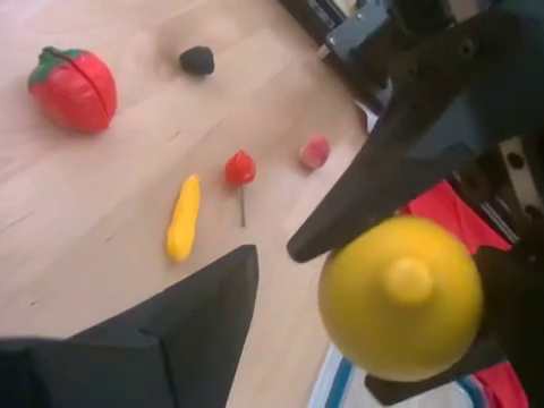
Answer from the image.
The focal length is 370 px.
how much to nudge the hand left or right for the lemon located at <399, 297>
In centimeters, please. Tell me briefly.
Approximately 0.7 cm to the right.
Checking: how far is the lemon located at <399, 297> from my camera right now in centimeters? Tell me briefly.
8.6 cm, roughly.
